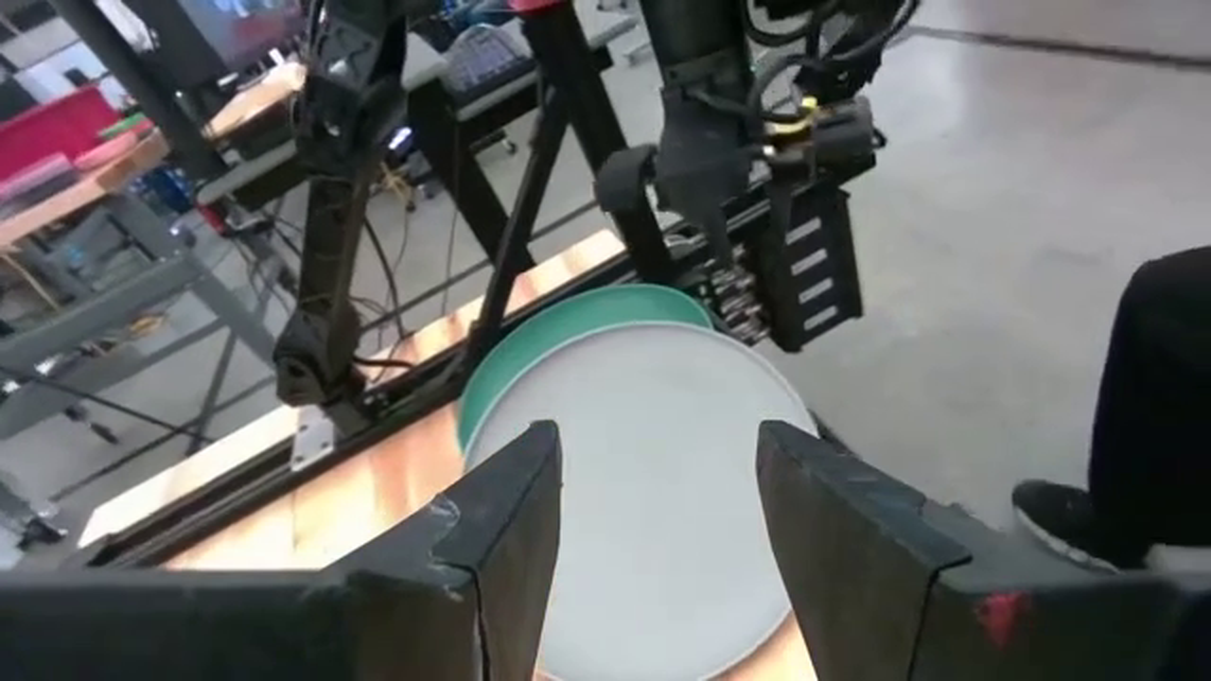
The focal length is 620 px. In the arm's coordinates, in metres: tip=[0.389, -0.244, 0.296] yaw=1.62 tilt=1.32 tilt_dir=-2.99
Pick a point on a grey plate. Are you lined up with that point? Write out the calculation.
Grey plate: at (657, 394)
Spot straight below the gripper: below the picture
Gap right in the picture ≈ -0.062 m
Gap up in the picture ≈ 0.300 m
Picture right, in the arm's axes = (cos(yaw), sin(yaw)) = (cos(1.62), sin(1.62)) = (-0.049, 0.999)
Picture up, in the arm's axes = (-sin(yaw), cos(yaw)) = (-0.999, -0.049)
Move = gap right · picture right + gap up · picture up = -0.062 · (-0.049, 0.999) + 0.300 · (-0.999, -0.049) = (-0.297, -0.077) m
Goal = tip + move = (0.389, -0.244) + (-0.297, -0.077) = (0.092, -0.321) m
Distance to move = √((-0.297)² + (-0.077)²) = 0.307 m
Lined up (within 0.02 m)? 0.307 ≥ 0.02, so no
